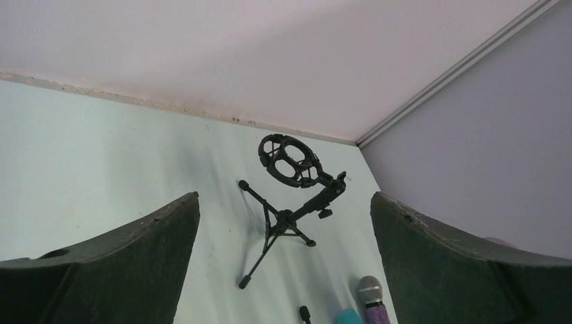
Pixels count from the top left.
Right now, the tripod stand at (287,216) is 35.3 cm from the gripper tips.
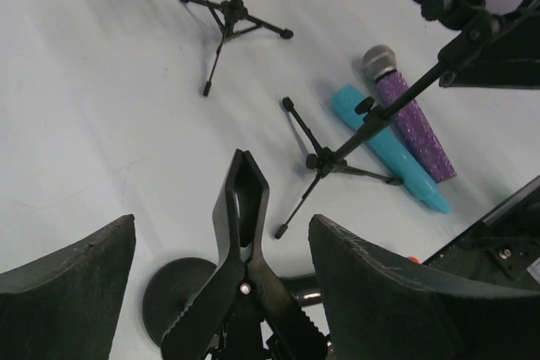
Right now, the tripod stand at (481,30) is 22.6 cm from the gripper tips.
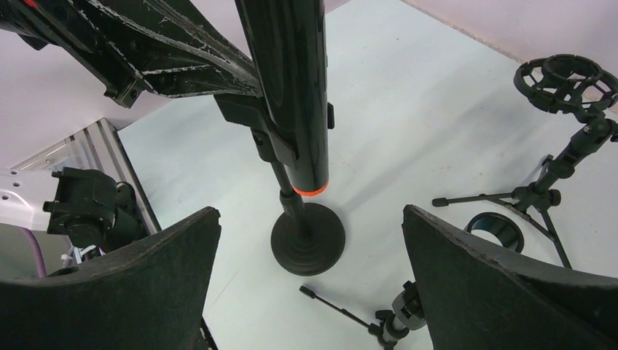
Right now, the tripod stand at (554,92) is 33.4 cm from the gripper tips.
